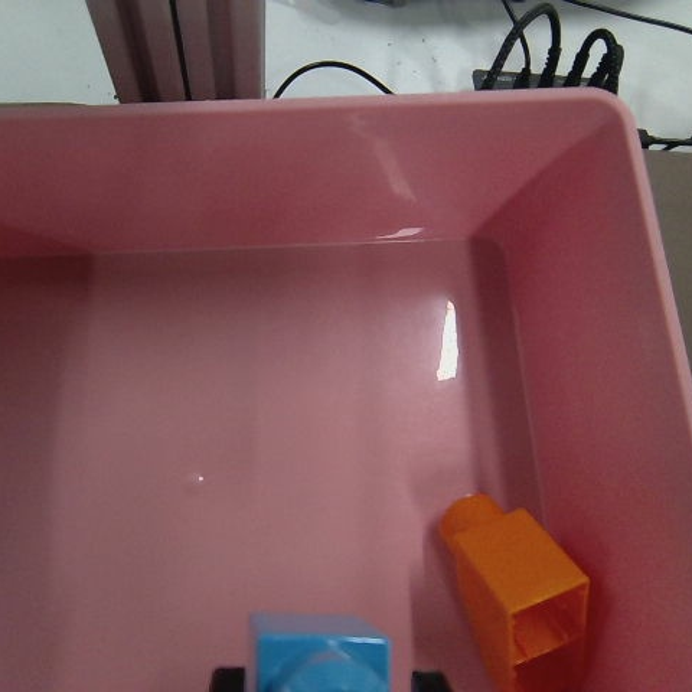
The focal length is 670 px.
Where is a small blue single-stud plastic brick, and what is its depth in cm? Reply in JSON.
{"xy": [303, 652], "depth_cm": 14.1}
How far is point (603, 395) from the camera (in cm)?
24.4
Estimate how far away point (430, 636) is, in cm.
27.3
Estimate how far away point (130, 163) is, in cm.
25.4
